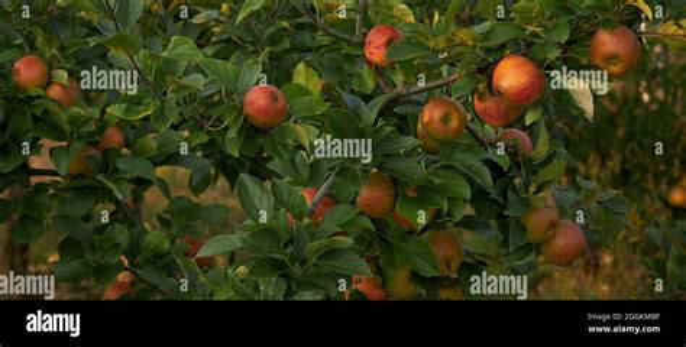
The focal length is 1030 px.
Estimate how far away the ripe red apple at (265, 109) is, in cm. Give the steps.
Edge pixels: (242, 106), (287, 106)
Real span ~ 10.8 cm
Span in pixels = 287 - 242 = 45 px
Depth = focal length * real span / span in pixels = 1030 * 10.8 / 45 = 247.2 cm
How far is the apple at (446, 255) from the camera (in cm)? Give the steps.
Edge pixels: (435, 229), (454, 274)
Real span ~ 12.6 cm
Span in pixels = sqrt((454 - 435)**2 + (274 - 229)**2) = 49 px
Depth = focal length * real span / span in pixels = 1030 * 12.6 / 49 = 264.9 cm
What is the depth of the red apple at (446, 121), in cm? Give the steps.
Edge pixels: (419, 118), (468, 118)
Real span ~ 11.0 cm
Span in pixels = 468 - 419 = 49 px
Depth = focal length * real span / span in pixels = 1030 * 11.0 / 49 = 231.2 cm
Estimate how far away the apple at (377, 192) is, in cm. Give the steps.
Edge pixels: (375, 171), (375, 218)
Real span ~ 10.8 cm
Span in pixels = 218 - 171 = 47 px
Depth = focal length * real span / span in pixels = 1030 * 10.8 / 47 = 236.7 cm
